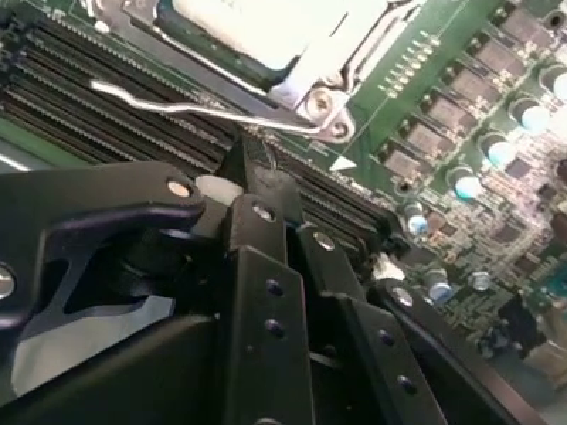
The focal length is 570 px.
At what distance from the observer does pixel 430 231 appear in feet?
0.676

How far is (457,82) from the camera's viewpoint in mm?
171

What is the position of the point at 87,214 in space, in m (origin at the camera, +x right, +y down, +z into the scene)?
(-0.032, 0.000, 0.088)

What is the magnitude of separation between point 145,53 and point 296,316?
11.0cm

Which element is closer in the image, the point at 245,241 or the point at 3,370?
the point at 3,370

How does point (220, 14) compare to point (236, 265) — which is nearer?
point (236, 265)

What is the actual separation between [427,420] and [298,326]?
2.2 centimetres

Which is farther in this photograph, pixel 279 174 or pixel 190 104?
pixel 190 104

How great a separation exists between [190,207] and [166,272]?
0.014 m

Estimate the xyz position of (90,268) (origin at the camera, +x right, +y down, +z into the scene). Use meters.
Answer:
(-0.036, 0.010, 0.101)

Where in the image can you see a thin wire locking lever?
(180,108)

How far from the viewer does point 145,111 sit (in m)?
0.175

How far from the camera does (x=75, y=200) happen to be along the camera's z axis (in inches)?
3.50

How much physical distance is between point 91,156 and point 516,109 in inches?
5.34

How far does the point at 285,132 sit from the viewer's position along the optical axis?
0.184 meters

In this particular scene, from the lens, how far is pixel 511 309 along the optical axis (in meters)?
0.226

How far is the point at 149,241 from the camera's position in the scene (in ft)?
0.339

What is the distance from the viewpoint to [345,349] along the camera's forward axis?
9.4 cm
